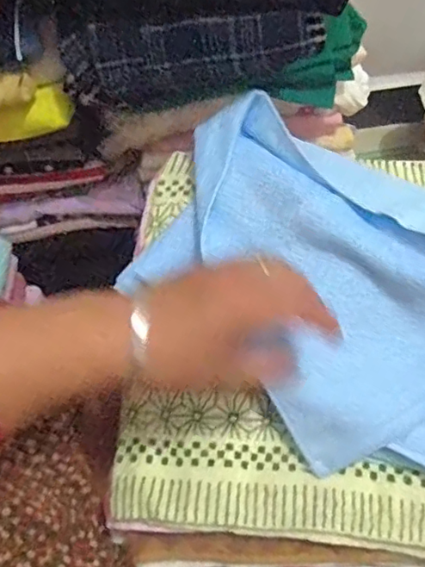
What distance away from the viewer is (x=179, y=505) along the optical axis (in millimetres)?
425

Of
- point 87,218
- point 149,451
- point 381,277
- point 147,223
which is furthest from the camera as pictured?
point 87,218

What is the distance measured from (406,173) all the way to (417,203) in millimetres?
87

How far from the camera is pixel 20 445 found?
392mm

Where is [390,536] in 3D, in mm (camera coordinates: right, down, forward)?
(132, 186, 408)

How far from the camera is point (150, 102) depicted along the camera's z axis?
0.54 metres

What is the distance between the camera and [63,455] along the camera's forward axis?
0.43 meters

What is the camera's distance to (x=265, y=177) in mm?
454

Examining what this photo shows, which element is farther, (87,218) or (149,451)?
(87,218)

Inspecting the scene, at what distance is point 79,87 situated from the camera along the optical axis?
54.7cm

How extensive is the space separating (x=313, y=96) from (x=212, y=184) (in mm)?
157

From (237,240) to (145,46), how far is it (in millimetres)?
192

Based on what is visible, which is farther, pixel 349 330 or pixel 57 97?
pixel 57 97

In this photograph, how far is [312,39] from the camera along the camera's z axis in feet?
1.65

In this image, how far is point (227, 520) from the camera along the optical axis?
0.42 meters

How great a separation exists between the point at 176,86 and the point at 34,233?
1.024 ft

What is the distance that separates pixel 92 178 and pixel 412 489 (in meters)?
0.48

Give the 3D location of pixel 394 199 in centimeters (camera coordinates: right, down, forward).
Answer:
(14.3, -6.6, 41.9)

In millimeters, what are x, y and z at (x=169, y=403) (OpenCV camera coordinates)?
(-33, 95, 460)

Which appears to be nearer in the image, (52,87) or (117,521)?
(117,521)

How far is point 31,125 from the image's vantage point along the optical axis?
22.49 inches

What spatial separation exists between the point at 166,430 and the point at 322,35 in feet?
1.24

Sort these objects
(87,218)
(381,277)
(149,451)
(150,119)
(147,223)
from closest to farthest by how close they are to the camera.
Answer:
(381,277), (149,451), (147,223), (150,119), (87,218)
